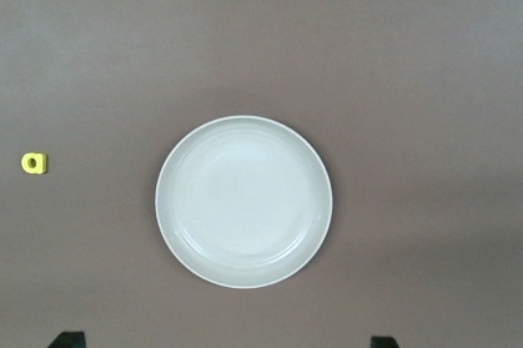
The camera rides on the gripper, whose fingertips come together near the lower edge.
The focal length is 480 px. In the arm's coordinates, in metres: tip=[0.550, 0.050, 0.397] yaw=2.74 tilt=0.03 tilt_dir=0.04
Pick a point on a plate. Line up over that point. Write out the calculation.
Plate: at (242, 190)
Spot straight below the gripper: (261, 177)
Gap right in the image ≈ -0.022 m
Gap up in the image ≈ -0.015 m
Image right, in the arm's axes = (cos(yaw), sin(yaw)) = (cos(2.74), sin(2.74)) = (-0.920, 0.391)
Image up, in the arm's axes = (-sin(yaw), cos(yaw)) = (-0.391, -0.920)
Move = gap right * image right + gap up * image up = -0.022 * (-0.920, 0.391) + (-0.015) * (-0.391, -0.920) = (0.026, 0.005) m
New position = tip + move = (0.550, 0.050) + (0.026, 0.005) = (0.576, 0.055) m
Distance to move = sqrt(0.026^2 + 0.005^2) = 0.026 m
Lined up to begin with (within 0.02 m)? 0.026 >= 0.02, so no
